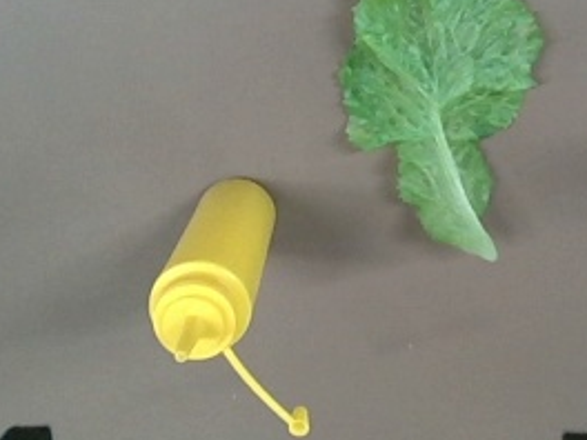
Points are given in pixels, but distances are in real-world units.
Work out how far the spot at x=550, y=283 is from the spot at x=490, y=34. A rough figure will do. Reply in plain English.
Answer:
Straight-line distance, the spot at x=550, y=283 to the spot at x=490, y=34: 170 mm.
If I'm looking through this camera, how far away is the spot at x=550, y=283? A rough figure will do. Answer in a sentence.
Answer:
The distance from the camera to the spot at x=550, y=283 is 546 mm.
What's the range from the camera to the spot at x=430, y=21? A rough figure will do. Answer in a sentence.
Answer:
The camera is separated from the spot at x=430, y=21 by 476 mm.
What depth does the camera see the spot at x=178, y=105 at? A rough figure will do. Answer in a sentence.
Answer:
The z-distance from the camera to the spot at x=178, y=105 is 521 mm.
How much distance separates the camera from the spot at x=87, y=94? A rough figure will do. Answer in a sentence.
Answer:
Measured from the camera, the spot at x=87, y=94 is 523 mm away.
